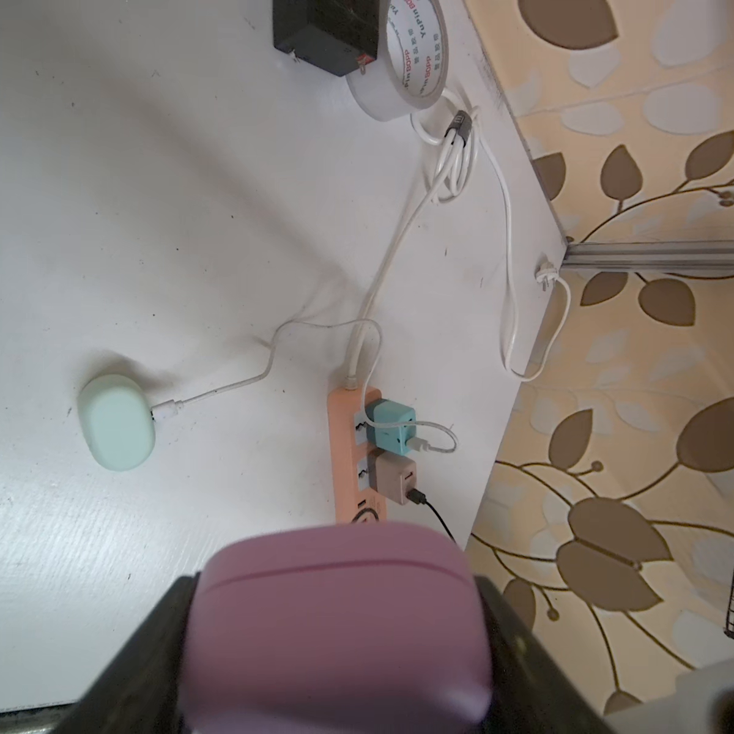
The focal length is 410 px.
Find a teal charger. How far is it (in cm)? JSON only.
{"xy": [386, 411], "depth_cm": 38.9}
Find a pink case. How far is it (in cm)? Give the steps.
Position in the image: (337, 633)
Endpoints: (187, 628), (485, 628)
Span in the image = 485 - 187 = 298 px
True span: about 5.2 cm
Depth = focal length * true span / span in the image = 410 * 5.2 / 298 = 7.2 cm
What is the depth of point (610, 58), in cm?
47.6
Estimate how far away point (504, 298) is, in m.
0.625
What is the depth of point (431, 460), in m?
0.560
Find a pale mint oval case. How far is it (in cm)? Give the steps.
Position in the image: (117, 421)
Endpoints: (105, 374), (128, 469)
Span in the image = sqrt((128 - 105)^2 + (469 - 374)^2) = 98 px
True span: about 5.9 cm
Depth = focal length * true span / span in the image = 410 * 5.9 / 98 = 24.7 cm
